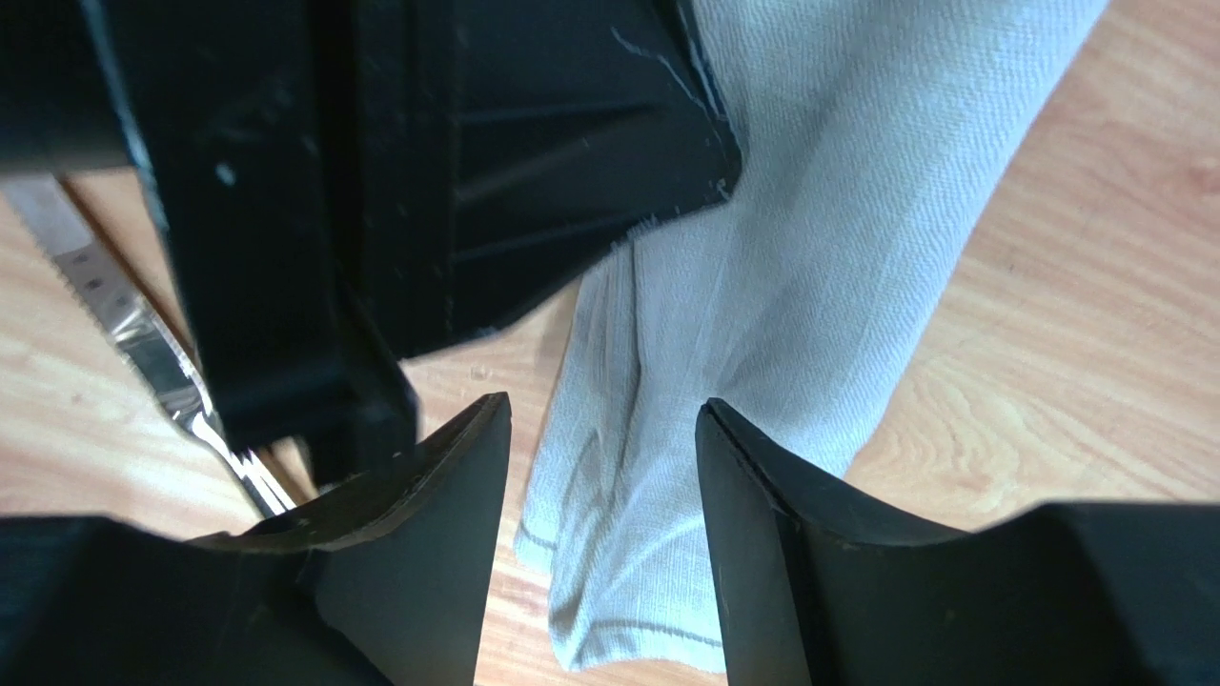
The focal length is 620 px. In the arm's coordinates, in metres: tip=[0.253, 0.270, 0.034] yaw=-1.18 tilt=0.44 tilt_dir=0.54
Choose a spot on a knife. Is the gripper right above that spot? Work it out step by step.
Knife: at (136, 322)
Going straight down, the gripper lands at: (605, 375)
Error right in the image ~ -0.135 m
Error up in the image ~ 0.013 m
Image right, in the arm's axes = (cos(yaw), sin(yaw)) = (cos(-1.18), sin(-1.18)) = (0.381, -0.925)
Image up, in the arm's axes = (-sin(yaw), cos(yaw)) = (0.925, 0.381)
Move = error right * image right + error up * image up = -0.135 * (0.381, -0.925) + 0.013 * (0.925, 0.381) = (-0.039, 0.130) m
Goal = tip + move = (0.253, 0.270) + (-0.039, 0.130) = (0.214, 0.400) m
Length of the move = sqrt((-0.039)**2 + 0.130**2) = 0.136 m
Lined up (within 0.02 m)? 0.136 >= 0.02, so no
